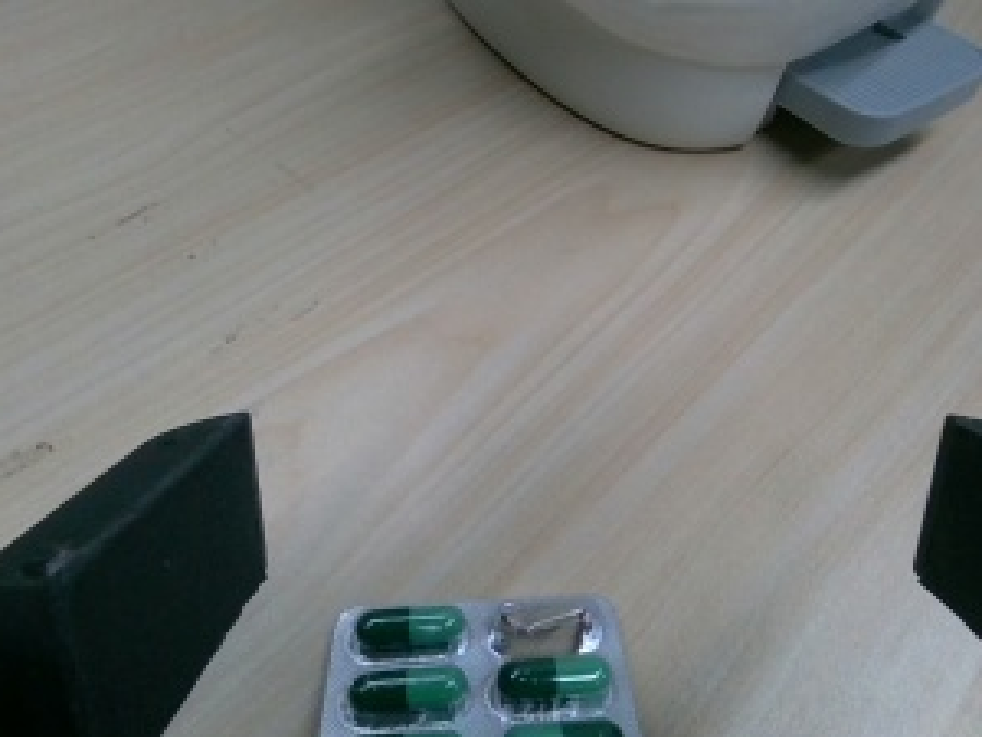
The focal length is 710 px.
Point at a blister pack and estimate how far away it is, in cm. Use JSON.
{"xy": [482, 686], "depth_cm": 13.5}
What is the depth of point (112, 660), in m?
0.066
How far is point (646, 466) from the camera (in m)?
0.171
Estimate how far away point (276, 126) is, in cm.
23.3
